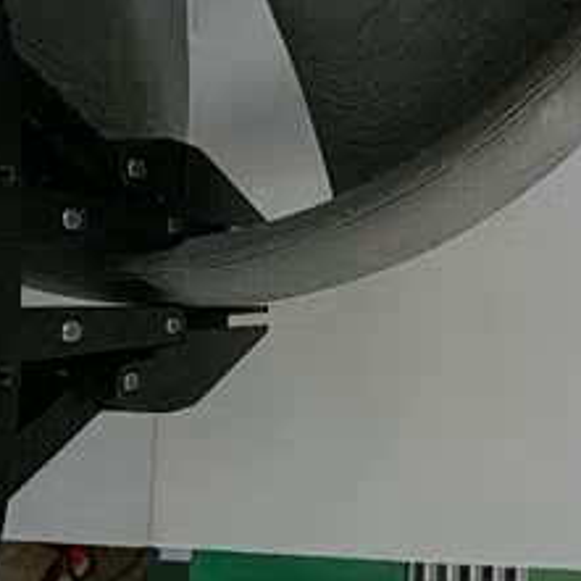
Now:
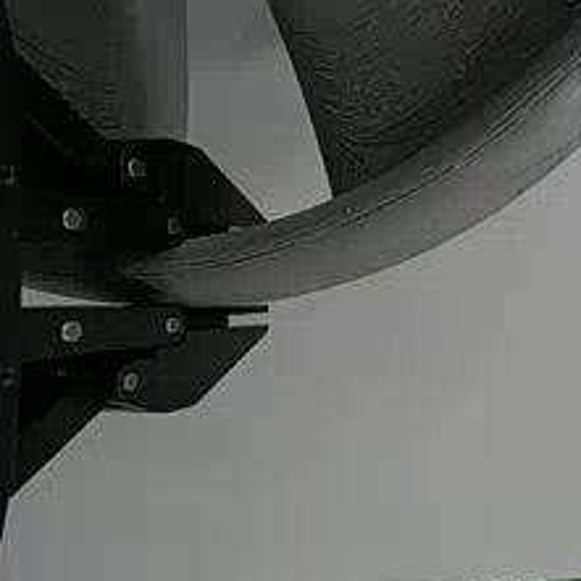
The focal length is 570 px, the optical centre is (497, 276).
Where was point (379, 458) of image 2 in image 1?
[473, 454]
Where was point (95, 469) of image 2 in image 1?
[245, 435]
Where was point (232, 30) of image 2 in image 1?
hidden
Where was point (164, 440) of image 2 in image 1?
[303, 418]
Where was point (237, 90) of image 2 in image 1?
hidden
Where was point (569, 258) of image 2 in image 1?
out of view
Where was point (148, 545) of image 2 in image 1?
[277, 502]
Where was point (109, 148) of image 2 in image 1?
on the gripper
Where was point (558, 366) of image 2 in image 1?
out of view
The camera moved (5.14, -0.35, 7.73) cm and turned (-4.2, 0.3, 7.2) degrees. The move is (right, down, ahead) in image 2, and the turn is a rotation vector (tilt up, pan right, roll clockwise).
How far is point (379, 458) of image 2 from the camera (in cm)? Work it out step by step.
Match in image 1: (473, 454)
Lens distortion: small
Corrected for the turn = (473, 454) rotated by (4.2, -0.3, -7.2) degrees = (490, 411)
Disparity in x = 490 - 379 = 111 px
Pixels from centre = 490 - 497 = -7 px
Depth = (focal length * move right - pixels from centre * move ahead) / disparity = (570 * 5.14 - (-7) * 7.73) / 111 = (2929.8 - (-54.11)) / 111 = 2983.91 / 111 = 26.9 cm
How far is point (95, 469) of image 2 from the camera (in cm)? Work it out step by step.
Match in image 1: (245, 435)
Lens distortion: small
Corrected for the turn = (245, 435) rotated by (4.2, -0.3, -7.2) degrees = (265, 421)
Disparity in x = 265 - 95 = 170 px
Pixels from centre = 265 - 497 = -232 px
Depth = (focal length * move right - pixels from centre * move ahead) / disparity = (570 * 5.14 - (-232) * 7.73) / 170 = (2929.8 - (-1793.36)) / 170 = 4723.16 / 170 = 27.8 cm
